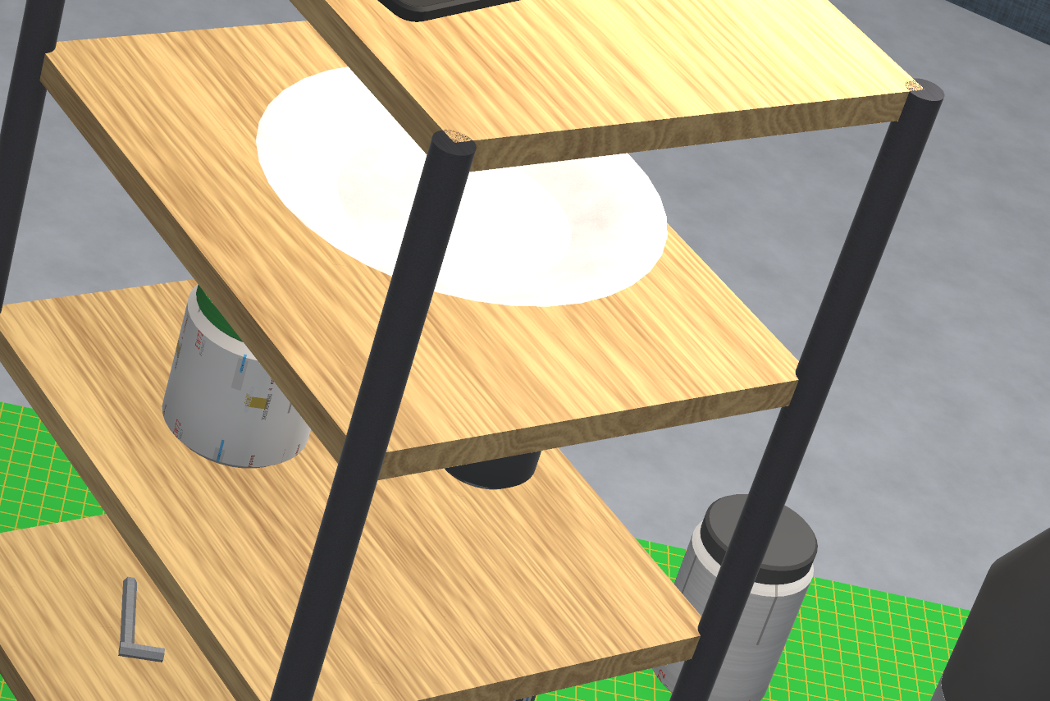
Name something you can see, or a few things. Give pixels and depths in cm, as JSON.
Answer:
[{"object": "plate", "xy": [500, 214], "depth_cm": 169.2}]

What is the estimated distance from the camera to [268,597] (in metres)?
1.676

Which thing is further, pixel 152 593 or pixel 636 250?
pixel 152 593

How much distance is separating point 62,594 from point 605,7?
1.894ft

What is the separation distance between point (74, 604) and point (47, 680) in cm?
7.1

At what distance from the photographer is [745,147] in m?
3.913

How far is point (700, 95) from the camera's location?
1.491 metres

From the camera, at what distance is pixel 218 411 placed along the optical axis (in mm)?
1731

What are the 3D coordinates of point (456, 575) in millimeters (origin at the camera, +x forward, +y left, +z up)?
(1731, 37, -122)

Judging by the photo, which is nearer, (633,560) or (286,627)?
(286,627)

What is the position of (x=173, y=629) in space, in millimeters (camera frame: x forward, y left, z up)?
(1908, 210, -166)

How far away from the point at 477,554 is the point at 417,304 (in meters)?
0.342

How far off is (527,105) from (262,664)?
358mm

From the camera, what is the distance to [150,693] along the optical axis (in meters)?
1.858

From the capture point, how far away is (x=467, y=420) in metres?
1.542

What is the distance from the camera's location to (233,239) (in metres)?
1.616

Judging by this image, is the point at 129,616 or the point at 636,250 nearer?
the point at 636,250

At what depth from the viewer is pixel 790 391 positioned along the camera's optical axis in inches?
64.90
